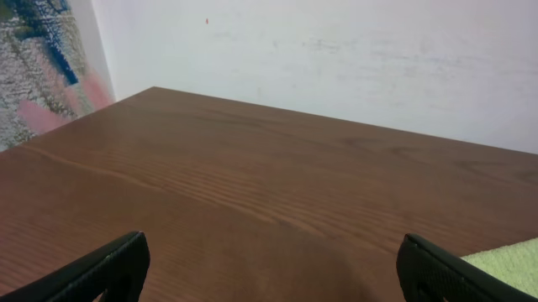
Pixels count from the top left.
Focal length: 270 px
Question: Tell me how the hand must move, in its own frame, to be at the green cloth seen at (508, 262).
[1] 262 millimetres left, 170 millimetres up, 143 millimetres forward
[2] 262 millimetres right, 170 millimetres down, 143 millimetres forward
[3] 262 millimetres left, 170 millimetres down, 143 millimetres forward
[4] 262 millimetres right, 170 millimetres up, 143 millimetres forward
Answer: [2]

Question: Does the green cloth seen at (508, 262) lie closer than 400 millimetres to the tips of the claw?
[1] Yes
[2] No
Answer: [1]

